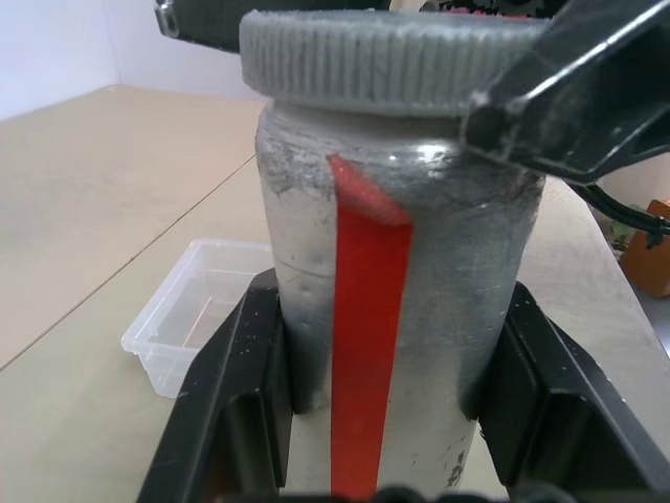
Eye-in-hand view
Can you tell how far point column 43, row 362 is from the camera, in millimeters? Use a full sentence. The z-distance from the camera to point column 43, row 362 is 241 millimeters.
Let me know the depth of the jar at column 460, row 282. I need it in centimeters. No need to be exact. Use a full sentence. The jar at column 460, row 282 is at a depth of 6 centimeters.
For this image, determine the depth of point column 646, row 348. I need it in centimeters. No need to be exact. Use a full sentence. The z-distance from the camera to point column 646, row 348 is 27 centimeters.
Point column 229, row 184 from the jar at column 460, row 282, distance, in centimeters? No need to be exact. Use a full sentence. The 3D distance between point column 229, row 184 and the jar at column 460, row 282 comes to 42 centimeters.
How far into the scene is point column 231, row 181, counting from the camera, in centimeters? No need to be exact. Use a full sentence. The estimated depth of point column 231, row 181 from the camera is 46 centimeters.
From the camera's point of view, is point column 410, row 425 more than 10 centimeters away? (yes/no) no
